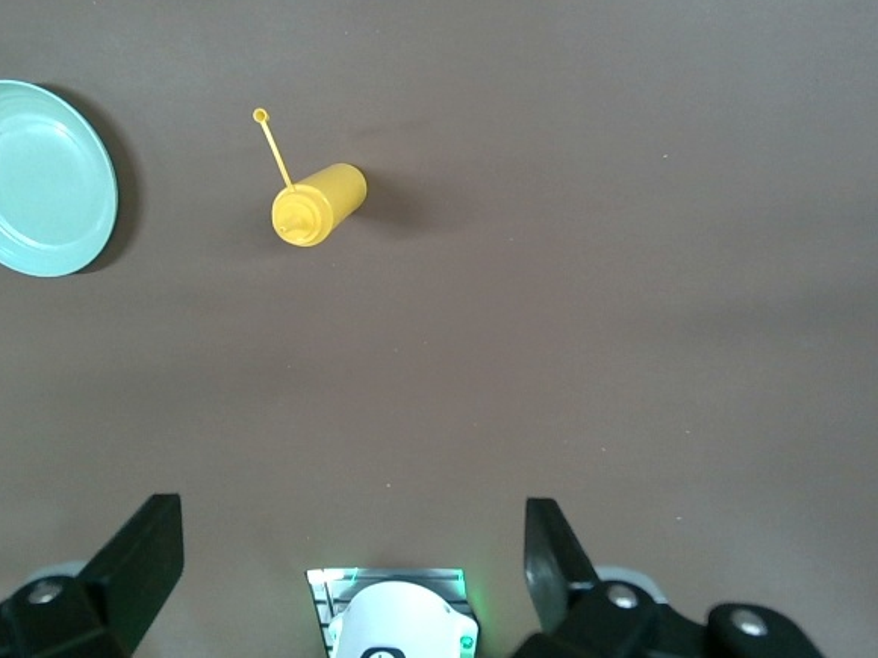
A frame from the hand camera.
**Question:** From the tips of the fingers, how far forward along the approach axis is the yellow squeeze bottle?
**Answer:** 27.6 centimetres

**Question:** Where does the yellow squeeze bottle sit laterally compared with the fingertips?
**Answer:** left by 4.9 centimetres

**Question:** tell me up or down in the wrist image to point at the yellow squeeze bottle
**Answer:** up

